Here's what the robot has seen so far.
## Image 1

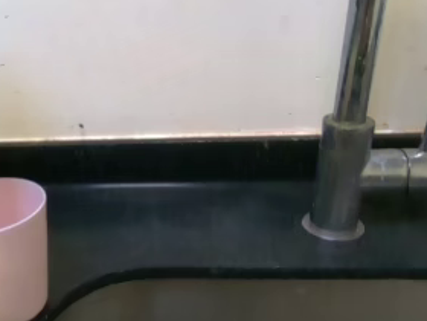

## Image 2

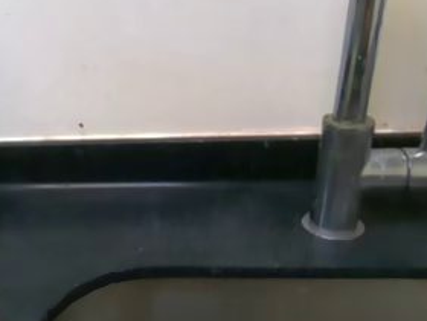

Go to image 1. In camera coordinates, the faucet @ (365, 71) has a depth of 38.4 centimetres.
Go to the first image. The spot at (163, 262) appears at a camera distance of 38.7 centimetres.
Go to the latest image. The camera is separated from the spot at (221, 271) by 38.3 centimetres.
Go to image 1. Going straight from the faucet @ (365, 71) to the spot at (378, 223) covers 13.7 centimetres.
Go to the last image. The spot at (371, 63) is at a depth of 38.4 centimetres.
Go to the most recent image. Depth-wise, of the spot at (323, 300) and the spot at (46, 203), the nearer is the spot at (323, 300).
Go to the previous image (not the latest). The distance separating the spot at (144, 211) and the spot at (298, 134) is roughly 16.9 centimetres.
